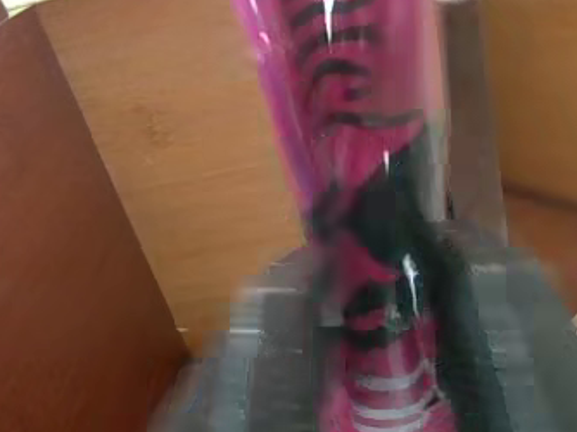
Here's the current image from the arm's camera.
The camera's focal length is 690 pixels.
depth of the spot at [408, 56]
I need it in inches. 3.1
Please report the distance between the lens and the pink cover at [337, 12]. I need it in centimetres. 7.7
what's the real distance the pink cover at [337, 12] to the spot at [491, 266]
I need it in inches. 1.3
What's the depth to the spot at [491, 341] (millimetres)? 67
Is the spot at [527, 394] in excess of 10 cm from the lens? No.
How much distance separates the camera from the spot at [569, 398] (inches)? 2.5
